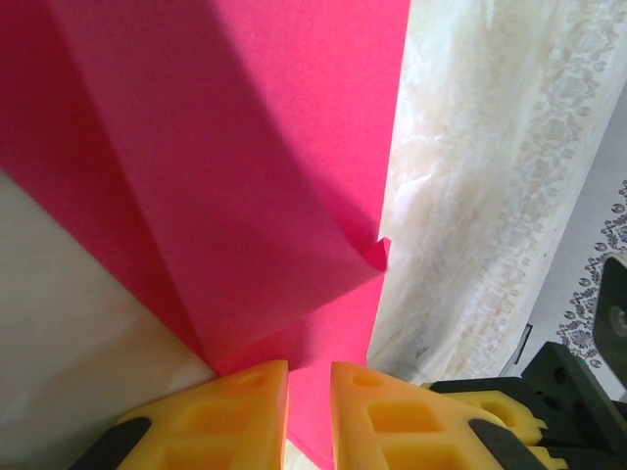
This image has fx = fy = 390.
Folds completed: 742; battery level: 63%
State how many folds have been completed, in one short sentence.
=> 742 folds have been completed.
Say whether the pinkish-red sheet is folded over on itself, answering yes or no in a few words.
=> Yes, it is folded over.
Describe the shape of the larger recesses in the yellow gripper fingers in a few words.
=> Roughly rectangular
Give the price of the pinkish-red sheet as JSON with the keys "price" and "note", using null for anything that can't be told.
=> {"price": null, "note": "The price can't be told from the photo."}
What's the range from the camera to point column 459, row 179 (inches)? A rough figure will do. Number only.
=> 6
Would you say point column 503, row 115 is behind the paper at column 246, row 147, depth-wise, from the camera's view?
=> yep
